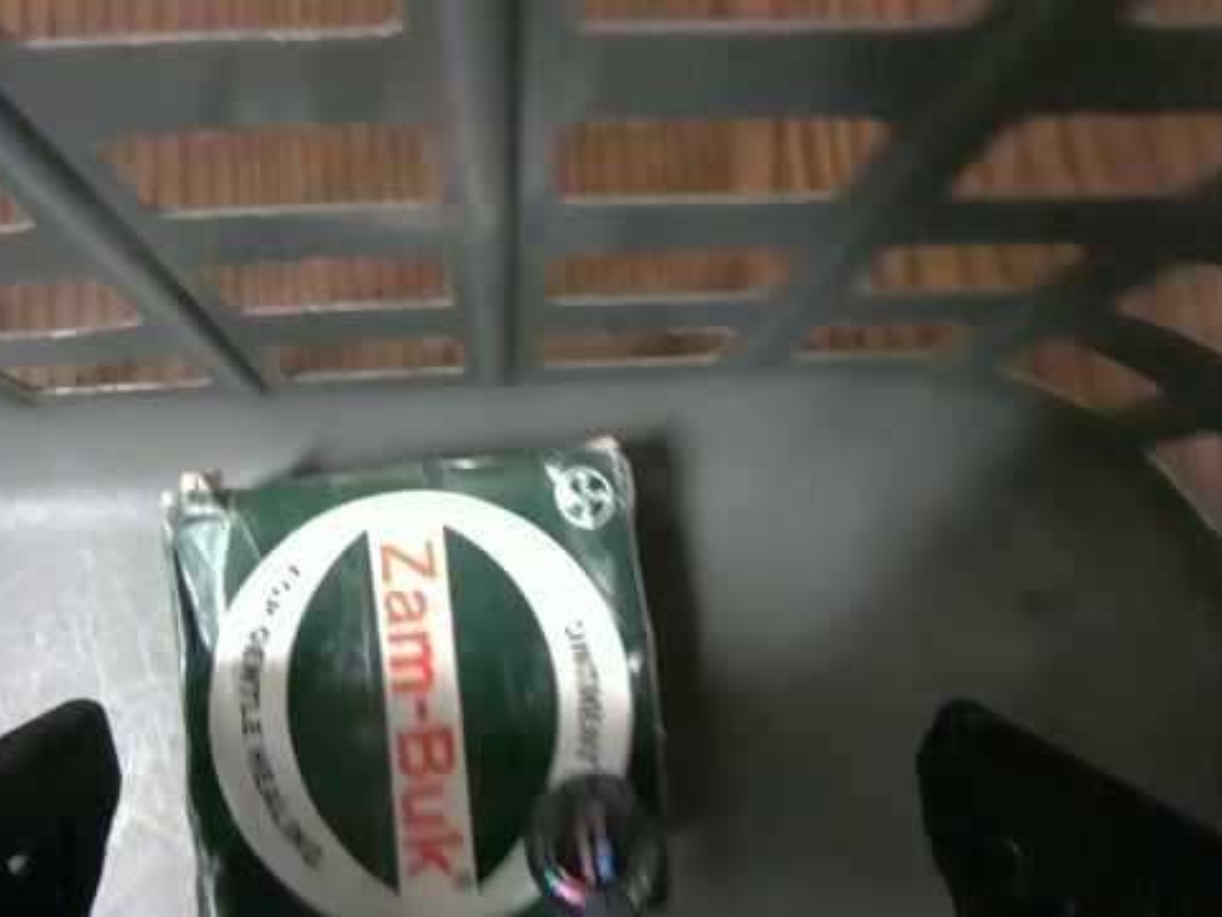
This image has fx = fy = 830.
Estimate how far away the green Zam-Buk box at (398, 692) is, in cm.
10.4
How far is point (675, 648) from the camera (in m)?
0.130
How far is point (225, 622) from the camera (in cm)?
10.4
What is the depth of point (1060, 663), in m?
0.129
